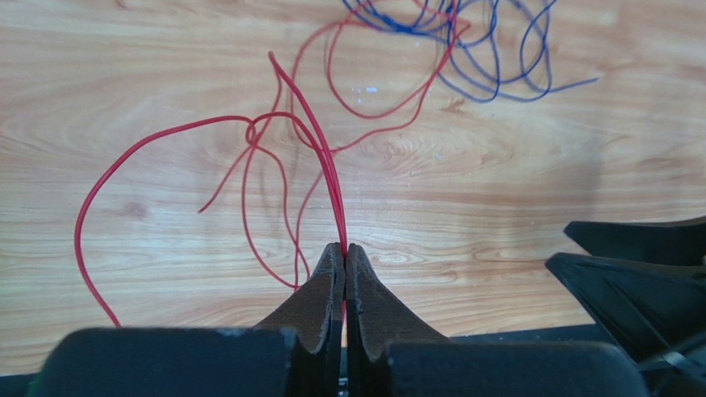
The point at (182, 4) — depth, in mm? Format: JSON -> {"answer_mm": 284}
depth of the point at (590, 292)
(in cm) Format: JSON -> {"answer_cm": 26.3}
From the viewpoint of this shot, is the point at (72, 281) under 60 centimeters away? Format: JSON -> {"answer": true}
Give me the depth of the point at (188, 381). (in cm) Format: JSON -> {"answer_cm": 3.0}
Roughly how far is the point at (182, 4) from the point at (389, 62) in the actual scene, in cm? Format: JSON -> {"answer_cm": 15.8}
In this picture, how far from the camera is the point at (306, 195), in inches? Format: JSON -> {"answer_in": 12.6}
